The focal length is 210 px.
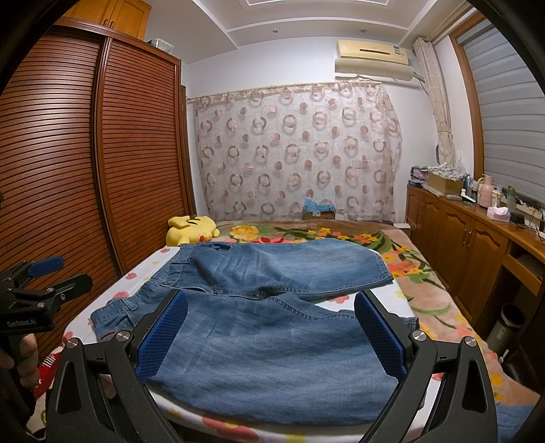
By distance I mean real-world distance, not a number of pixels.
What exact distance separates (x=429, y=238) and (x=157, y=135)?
7.078ft

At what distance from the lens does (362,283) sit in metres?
0.373

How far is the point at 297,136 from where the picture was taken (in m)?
1.962

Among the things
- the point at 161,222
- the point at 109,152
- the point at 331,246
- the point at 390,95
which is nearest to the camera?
the point at 331,246

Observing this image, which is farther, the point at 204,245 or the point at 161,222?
the point at 161,222

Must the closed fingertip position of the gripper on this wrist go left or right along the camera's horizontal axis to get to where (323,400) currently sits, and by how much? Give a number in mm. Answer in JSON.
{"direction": "right", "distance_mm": 45}

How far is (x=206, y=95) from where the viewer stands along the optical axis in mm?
1960

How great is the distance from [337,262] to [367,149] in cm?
184.4

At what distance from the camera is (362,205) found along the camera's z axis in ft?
6.604

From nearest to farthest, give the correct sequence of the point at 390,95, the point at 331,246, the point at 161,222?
the point at 331,246
the point at 161,222
the point at 390,95

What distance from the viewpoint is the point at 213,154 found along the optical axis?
2158mm

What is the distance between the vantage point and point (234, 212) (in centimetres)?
231.8

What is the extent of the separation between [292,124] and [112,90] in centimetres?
165.9

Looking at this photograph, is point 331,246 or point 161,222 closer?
point 331,246

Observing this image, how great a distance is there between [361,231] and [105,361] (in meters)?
1.459

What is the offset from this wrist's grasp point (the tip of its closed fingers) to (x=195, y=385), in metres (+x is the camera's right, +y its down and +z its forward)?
(-0.077, 0.119, 0.043)

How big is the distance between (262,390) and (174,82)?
1653 mm

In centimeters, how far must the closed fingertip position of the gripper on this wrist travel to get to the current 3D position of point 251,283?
24.6

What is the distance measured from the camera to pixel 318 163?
2008 millimetres

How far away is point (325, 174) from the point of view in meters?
2.027

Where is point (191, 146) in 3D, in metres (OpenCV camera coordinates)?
(-0.859, -0.969, 2.123)

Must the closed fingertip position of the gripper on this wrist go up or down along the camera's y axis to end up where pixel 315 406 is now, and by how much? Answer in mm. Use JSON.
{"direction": "down", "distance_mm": 112}

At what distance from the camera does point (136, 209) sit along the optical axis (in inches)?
38.09

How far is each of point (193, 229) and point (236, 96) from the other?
1.599m

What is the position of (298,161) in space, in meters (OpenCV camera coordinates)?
(0.287, -0.728, 2.039)

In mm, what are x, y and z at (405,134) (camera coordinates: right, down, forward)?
(1356, -1005, 1682)

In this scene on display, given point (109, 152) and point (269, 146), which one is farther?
point (269, 146)
